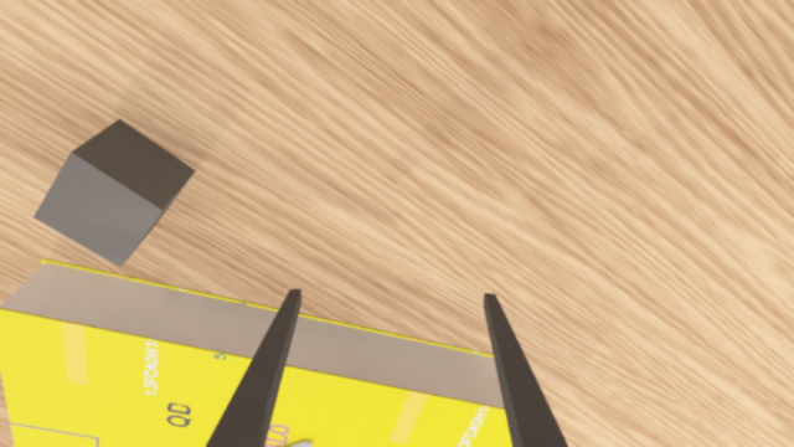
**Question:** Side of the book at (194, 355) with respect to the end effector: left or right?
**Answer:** Left.

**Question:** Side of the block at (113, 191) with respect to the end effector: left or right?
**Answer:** Left.

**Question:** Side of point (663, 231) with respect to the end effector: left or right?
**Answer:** Right.

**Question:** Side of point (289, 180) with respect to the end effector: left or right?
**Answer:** Left.

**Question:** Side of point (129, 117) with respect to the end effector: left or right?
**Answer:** Left.

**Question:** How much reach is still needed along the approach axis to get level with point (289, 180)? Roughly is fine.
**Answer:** 4 cm.

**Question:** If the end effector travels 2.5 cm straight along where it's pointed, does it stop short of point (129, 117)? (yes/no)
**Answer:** Yes.

